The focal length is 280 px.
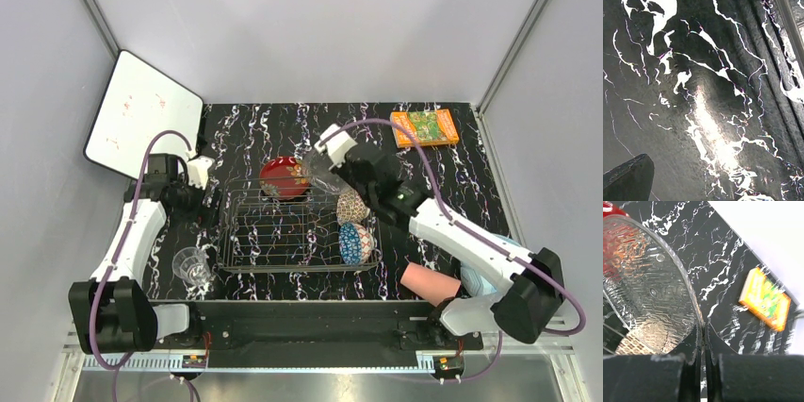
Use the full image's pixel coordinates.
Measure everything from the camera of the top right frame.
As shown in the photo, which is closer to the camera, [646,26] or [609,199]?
[609,199]

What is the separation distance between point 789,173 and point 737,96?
0.09m

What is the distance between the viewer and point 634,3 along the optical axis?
0.776ft

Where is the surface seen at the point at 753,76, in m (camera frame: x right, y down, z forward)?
(0.043, -0.020, 0.241)

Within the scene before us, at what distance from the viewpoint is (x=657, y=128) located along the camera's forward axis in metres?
0.26

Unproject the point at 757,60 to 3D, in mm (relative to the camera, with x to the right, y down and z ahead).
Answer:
(46, -34, 238)

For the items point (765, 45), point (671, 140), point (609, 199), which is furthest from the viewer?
point (671, 140)

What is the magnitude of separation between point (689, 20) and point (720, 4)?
28 millimetres

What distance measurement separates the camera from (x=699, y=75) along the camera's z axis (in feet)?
0.80

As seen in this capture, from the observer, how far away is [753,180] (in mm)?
262

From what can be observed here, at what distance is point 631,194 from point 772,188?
178mm

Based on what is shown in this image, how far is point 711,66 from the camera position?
9.53 inches

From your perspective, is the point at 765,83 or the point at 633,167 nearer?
the point at 633,167

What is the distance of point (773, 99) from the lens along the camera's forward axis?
24.4cm

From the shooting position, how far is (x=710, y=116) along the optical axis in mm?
251

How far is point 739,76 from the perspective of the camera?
0.793 feet

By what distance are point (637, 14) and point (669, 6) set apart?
2.7 cm

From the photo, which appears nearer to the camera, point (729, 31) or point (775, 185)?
point (729, 31)

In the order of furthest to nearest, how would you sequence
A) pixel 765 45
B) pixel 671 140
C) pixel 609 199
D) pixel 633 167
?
pixel 671 140, pixel 765 45, pixel 633 167, pixel 609 199

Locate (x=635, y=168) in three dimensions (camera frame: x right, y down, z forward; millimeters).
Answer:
(-30, 30, 125)

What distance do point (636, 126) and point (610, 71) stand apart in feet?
0.17

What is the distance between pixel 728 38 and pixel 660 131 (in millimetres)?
101

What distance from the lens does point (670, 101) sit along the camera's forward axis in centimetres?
25.1
